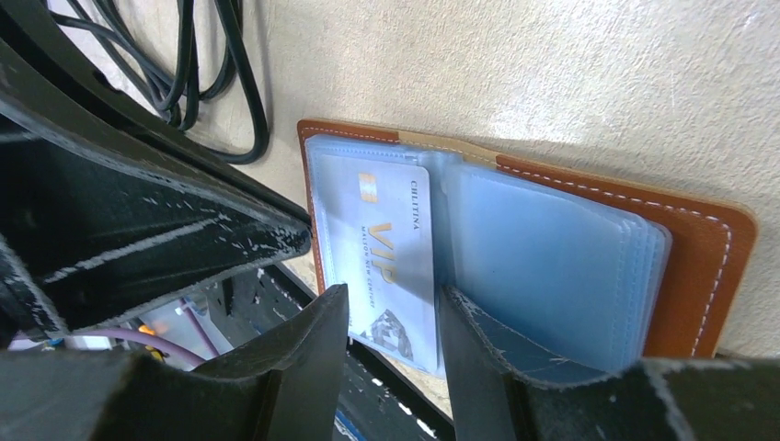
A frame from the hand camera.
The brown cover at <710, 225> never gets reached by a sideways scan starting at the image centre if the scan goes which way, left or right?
left
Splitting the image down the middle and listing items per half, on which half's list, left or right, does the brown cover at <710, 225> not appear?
left
